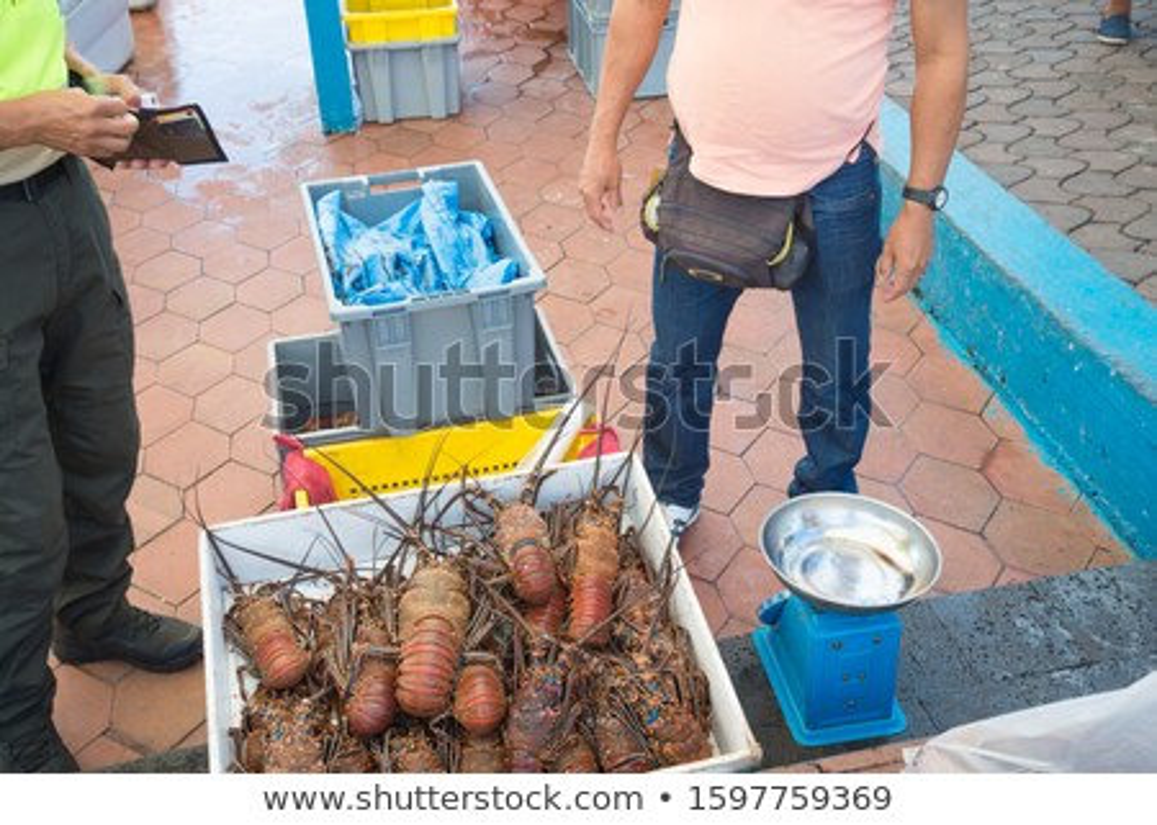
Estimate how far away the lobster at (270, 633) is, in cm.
235.7
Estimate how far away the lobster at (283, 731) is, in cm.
218.6
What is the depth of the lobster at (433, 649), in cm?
229.9
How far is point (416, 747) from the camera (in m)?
2.211
